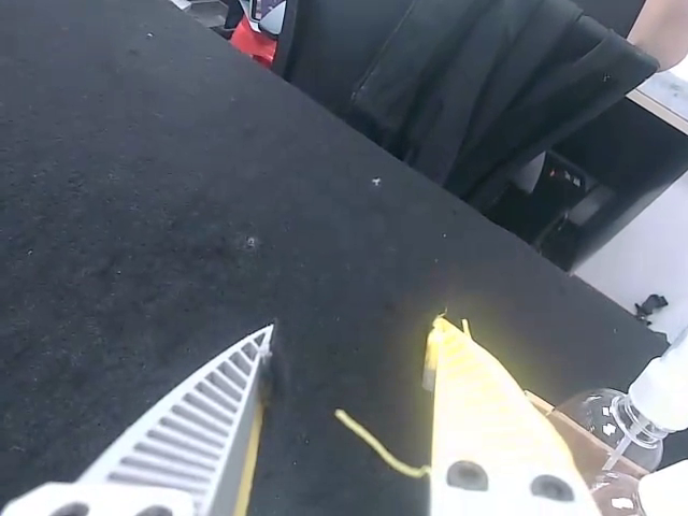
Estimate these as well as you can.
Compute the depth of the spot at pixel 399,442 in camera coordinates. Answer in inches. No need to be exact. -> 10 in or so.
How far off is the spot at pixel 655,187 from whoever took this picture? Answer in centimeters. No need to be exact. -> Looks like 162 cm.
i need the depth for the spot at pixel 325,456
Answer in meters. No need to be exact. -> Its depth is about 0.24 m.
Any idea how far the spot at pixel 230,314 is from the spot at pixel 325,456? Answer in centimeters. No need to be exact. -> They're about 9 cm apart.
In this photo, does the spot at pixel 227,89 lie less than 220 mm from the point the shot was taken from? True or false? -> false
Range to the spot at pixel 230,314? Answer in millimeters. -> Depth: 279 mm.
